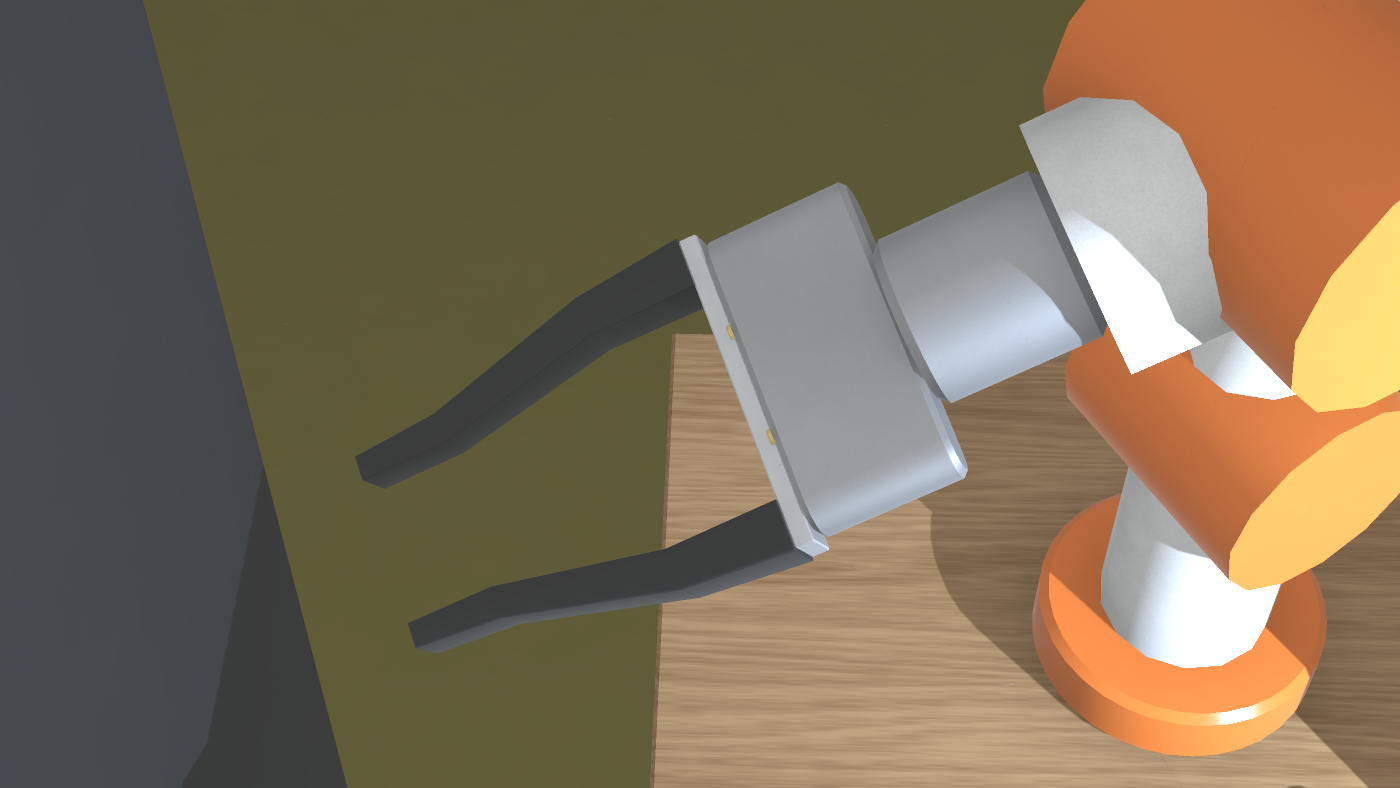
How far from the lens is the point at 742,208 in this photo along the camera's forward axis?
2.155m

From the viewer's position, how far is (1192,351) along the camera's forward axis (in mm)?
847

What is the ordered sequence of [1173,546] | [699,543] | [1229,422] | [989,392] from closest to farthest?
[699,543], [1229,422], [1173,546], [989,392]

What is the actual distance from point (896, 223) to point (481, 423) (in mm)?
1531

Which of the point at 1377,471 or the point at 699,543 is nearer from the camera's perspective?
the point at 699,543

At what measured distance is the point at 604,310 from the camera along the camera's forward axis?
0.633 meters

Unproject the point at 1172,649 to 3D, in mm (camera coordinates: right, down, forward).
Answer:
(214, 116, 959)

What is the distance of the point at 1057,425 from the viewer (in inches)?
43.36

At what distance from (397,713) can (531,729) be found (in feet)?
0.375

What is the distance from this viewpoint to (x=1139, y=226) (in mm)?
562

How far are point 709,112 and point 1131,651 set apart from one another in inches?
53.24

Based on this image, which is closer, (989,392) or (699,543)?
(699,543)

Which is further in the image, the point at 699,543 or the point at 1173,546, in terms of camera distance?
the point at 1173,546

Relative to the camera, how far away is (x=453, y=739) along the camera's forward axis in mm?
1763

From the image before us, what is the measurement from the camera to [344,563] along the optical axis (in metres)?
1.876

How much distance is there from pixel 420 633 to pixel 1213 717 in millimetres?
455

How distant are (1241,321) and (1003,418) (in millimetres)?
538

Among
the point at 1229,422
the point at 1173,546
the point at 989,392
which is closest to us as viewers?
the point at 1229,422

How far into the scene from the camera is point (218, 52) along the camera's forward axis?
2.305 meters

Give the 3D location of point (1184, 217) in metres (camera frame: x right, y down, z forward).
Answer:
(0.128, -0.047, 0.560)

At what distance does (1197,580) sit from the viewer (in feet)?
3.005

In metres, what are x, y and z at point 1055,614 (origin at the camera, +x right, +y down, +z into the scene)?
(0.165, 0.102, 0.985)

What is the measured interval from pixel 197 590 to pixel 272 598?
183 mm
